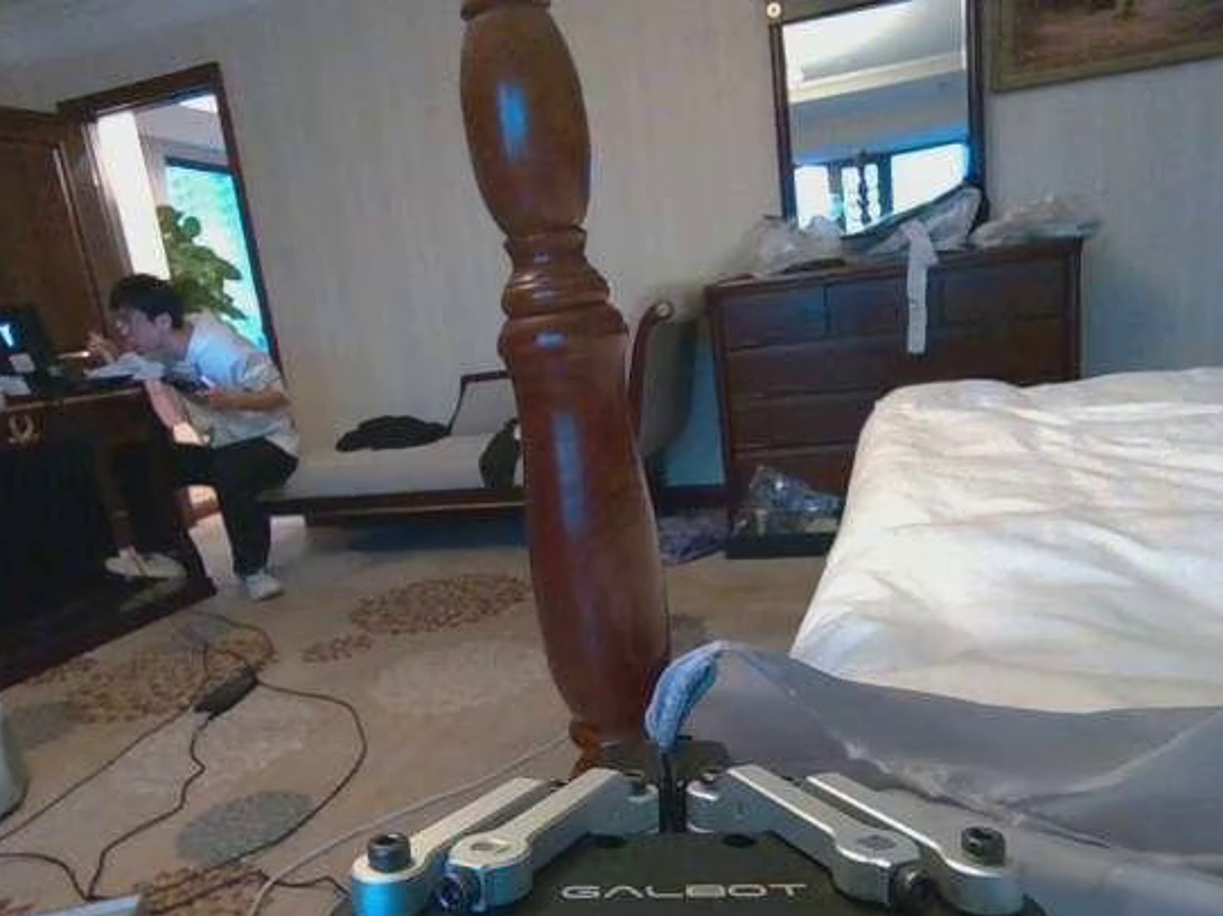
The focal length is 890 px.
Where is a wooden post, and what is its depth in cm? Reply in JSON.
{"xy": [562, 339], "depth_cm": 58.9}
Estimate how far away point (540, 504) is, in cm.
62.6
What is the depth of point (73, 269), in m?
4.123
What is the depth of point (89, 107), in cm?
408.4
